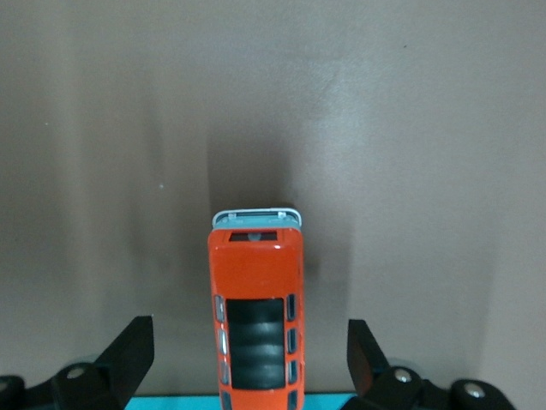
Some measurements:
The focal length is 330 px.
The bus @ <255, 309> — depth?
About 15.8 centimeters
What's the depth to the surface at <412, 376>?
About 10.2 centimeters
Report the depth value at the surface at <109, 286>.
About 21.4 centimeters
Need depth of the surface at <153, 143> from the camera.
About 19.4 centimeters
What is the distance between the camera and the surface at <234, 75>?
About 18.6 centimeters
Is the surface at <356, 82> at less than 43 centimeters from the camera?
Yep
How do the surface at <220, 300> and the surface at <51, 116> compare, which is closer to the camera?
The surface at <220, 300>
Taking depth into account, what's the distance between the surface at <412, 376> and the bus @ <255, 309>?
About 7.6 centimeters
